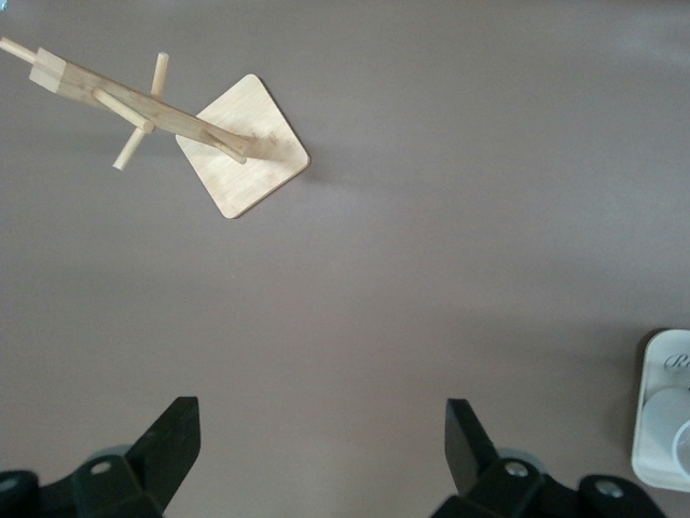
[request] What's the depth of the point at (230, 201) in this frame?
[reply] I'd estimate 637mm.
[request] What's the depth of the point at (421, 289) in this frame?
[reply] I'd estimate 607mm.
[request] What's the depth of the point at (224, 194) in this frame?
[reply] I'd estimate 638mm.
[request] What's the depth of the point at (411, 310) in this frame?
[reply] I'd estimate 612mm.
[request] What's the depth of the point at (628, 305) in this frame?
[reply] I'd estimate 560mm.
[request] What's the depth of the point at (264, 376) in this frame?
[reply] I'd estimate 663mm.
